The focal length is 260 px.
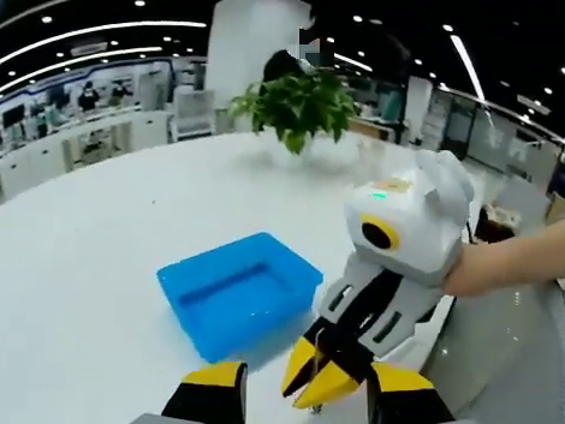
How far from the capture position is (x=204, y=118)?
2763 millimetres

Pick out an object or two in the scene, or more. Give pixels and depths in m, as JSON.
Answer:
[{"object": "container", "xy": [242, 288], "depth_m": 0.326}]

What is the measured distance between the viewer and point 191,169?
74.6 centimetres

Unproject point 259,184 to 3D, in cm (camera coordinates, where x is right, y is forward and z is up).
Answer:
(-6.2, 67.0, 7.3)

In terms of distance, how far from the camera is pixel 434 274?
135 millimetres

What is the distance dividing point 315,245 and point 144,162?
708 millimetres

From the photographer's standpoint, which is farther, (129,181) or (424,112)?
(424,112)

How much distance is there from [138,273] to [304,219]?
332mm

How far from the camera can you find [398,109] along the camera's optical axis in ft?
5.76

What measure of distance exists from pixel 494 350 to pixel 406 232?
0.794 ft

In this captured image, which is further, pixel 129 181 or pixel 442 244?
pixel 129 181

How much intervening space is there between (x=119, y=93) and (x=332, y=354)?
5.44 m

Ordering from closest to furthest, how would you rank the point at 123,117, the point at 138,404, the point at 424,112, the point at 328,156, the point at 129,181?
the point at 138,404, the point at 129,181, the point at 328,156, the point at 123,117, the point at 424,112

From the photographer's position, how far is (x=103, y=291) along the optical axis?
289 mm

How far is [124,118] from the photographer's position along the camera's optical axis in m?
2.23

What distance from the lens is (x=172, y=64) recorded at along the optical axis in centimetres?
408.8

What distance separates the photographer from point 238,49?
2.78 metres

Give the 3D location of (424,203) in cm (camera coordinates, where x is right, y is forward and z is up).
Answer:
(8.2, 13.0, 0.7)
